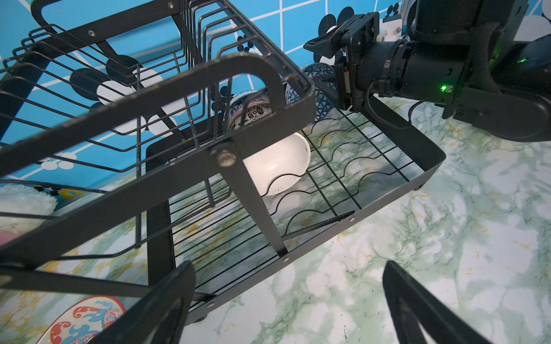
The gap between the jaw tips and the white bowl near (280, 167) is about 25cm.
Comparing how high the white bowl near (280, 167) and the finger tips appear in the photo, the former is higher.
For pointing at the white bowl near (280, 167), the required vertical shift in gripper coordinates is down.
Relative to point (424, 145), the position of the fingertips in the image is lower.
